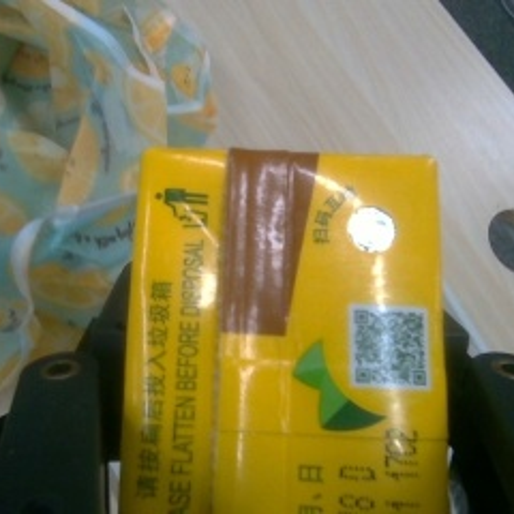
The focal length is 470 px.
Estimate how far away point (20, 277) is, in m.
0.178
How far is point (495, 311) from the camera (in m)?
0.319
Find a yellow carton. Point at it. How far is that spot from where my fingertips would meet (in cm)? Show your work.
Where the fingertips would meet: at (250, 283), depth ≈ 11.2 cm
Yellow carton: at (285, 414), depth ≈ 7.2 cm
Forward = object depth - fingertip depth = 7.2 - 11.2 = -4.0 cm
Right of the fingertips ≈ 0.2 cm
Down from the fingertips ≈ 1.8 cm
Distance = √(forward² + right² + down²) = √((-4.0)² + 0.2² + 1.8²) = 4.4 cm
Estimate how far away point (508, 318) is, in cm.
31.9
